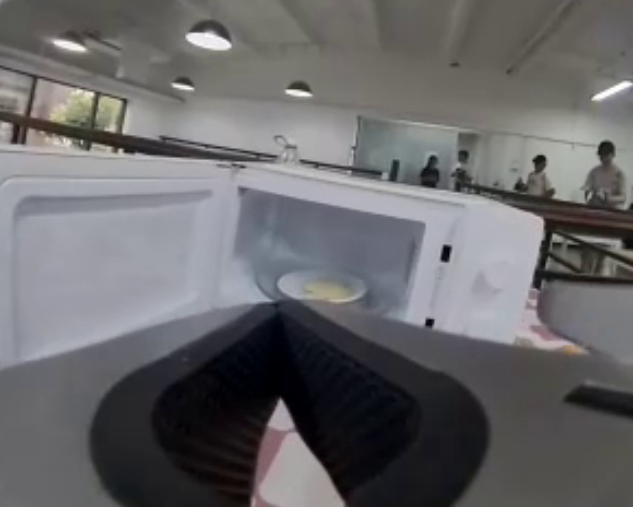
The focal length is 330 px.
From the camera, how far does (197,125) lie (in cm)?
435.2

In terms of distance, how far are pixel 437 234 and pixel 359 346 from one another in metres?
0.383

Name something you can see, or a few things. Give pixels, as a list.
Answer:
- plate (321, 291)

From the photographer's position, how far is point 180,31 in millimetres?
3570

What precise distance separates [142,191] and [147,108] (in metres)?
4.675

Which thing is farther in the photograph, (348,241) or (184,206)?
(348,241)

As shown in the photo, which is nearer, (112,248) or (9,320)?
(9,320)

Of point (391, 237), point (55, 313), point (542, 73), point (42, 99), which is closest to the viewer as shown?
point (55, 313)

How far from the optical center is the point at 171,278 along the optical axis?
422mm

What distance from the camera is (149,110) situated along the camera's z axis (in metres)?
3.965

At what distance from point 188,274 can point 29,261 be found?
0.248 meters

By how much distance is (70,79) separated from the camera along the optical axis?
330.5 centimetres

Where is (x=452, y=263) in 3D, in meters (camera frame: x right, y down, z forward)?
(0.176, 0.018, 0.434)

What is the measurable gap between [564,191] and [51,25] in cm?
795.3

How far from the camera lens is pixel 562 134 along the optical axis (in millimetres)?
4243

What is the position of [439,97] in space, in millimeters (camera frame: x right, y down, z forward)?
(1862, -2134, 4336)

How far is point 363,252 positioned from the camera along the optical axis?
739 mm

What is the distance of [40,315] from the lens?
0.244 metres
